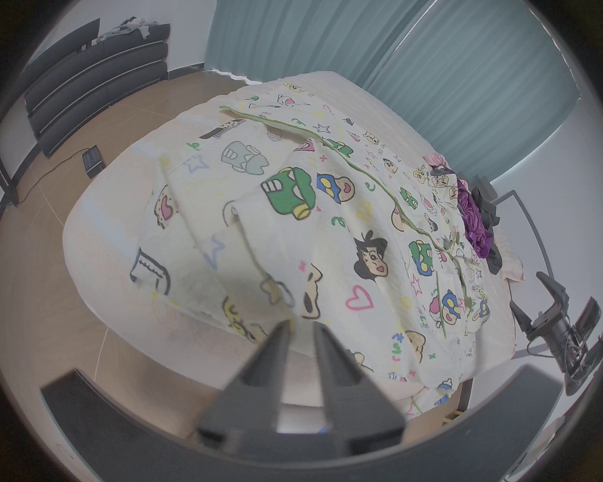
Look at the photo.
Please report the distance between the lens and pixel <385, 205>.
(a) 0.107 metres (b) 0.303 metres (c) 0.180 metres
(c) 0.180 metres
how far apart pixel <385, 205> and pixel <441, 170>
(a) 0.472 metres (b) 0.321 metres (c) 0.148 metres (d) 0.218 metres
(a) 0.472 metres
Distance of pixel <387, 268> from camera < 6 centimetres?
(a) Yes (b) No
(b) No
